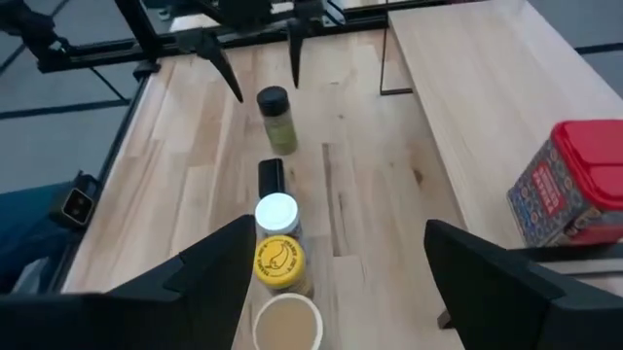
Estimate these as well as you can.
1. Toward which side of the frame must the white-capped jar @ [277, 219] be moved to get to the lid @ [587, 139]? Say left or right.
Right.
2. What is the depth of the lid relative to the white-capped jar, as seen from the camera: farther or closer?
Closer.
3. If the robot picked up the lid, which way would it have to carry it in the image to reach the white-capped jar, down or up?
Down.
